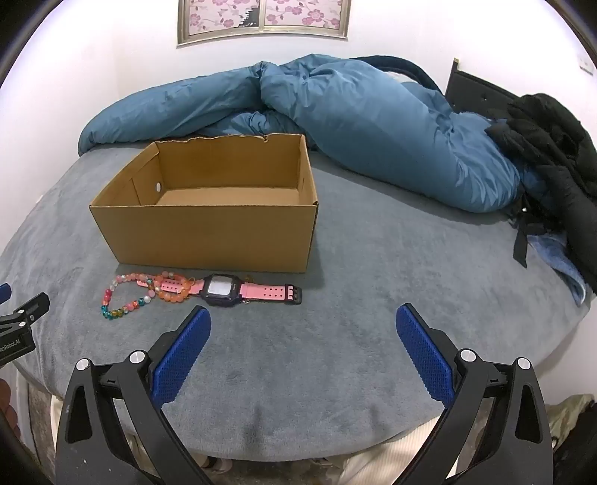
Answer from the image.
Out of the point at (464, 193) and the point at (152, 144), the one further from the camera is the point at (464, 193).
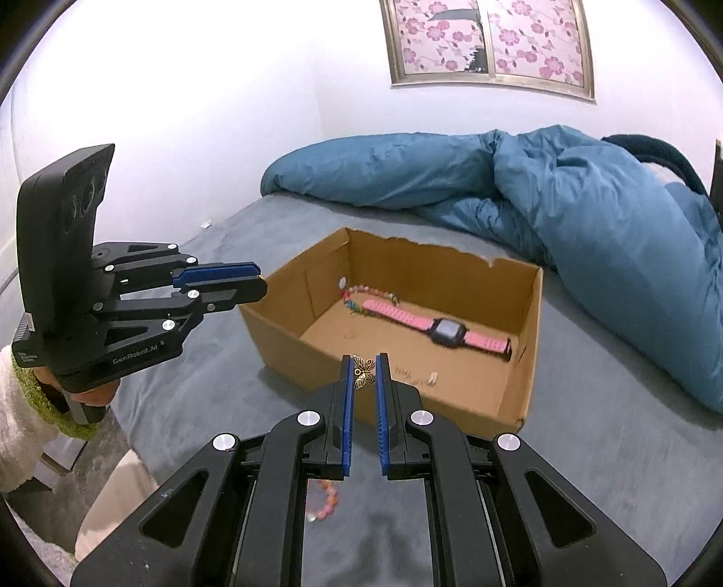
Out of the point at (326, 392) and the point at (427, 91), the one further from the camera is the point at (427, 91).
